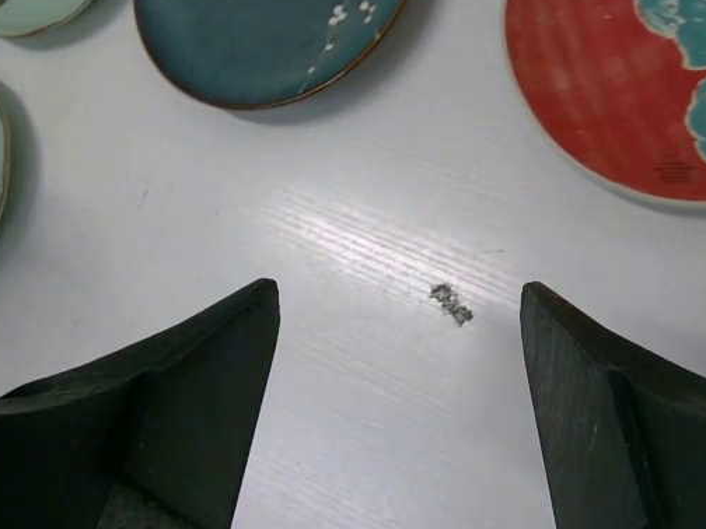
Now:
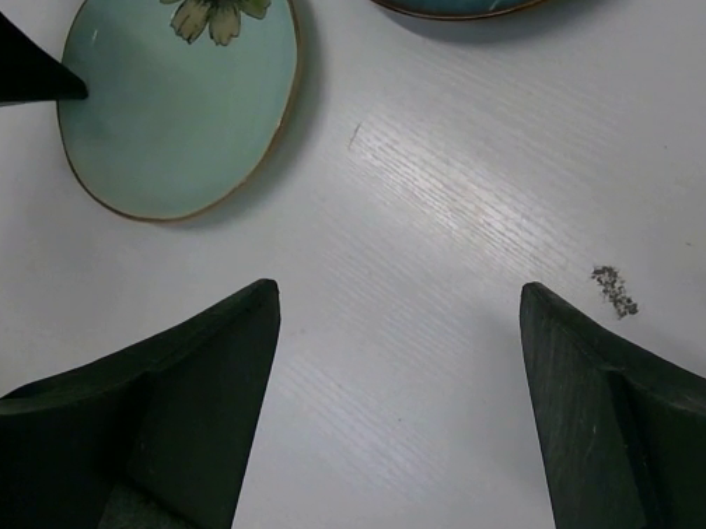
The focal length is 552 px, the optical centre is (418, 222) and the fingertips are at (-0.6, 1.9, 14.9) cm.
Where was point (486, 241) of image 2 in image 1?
[341, 285]
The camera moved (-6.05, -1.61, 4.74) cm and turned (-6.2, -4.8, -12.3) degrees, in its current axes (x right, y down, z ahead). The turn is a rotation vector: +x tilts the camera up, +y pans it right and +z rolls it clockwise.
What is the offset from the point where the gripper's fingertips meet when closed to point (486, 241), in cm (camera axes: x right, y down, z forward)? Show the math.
In image 1: (341, 285)
Lens distortion: small
With the camera's turn undone = (341, 285) rotated by (6.2, 4.8, 12.3) degrees = (383, 212)
Shift in x = 383 - 486 = -103 px
Pixels from centre = 383 - 418 = -35 px
Depth = (focal length × move right - pixels from centre × move ahead) / shift = (552 × (-6.05) - (-35) × 4.74) / (-103) = (-3339.6 - (-165.9)) / (-103) = -3173.7 / (-103) = 30.8 cm
Right of the camera = (x - centre x) × depth / focal length = (486 - 418) × 30.8 / 552 = 3.8 cm
Down from the camera = (y - centre y) × depth / focal length = (241 - 222) × 30.8 / 552 = 1.1 cm
From the fingertips = (right, down, depth) - fingertips = (3.8, 1.1, 30.8) - (-0.6, 1.9, 14.9) = (4.4, -0.8, 15.9) cm
Between the fingers? no
